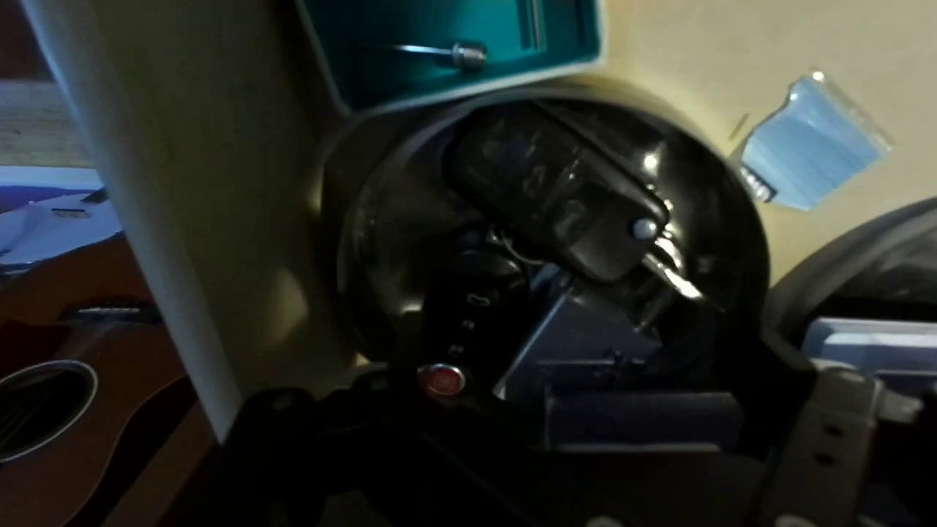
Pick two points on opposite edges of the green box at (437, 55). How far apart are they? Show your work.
Real size ≈ 6.8 cm
Opposite edges: (325, 55), (597, 55)
Apparent size = 597 − 325 = 272 px
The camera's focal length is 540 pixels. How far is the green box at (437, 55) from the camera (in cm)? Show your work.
Depth = focal length × real size ÷ apparent size = 540 × 6.8 ÷ 272 = 13.5 cm
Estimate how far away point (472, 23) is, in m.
0.138
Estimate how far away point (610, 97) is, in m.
0.138
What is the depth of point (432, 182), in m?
0.164
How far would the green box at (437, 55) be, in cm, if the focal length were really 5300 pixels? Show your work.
Depth = focal length × real size ÷ apparent size = 5300 × 6.8 ÷ 272 = 132.5 cm
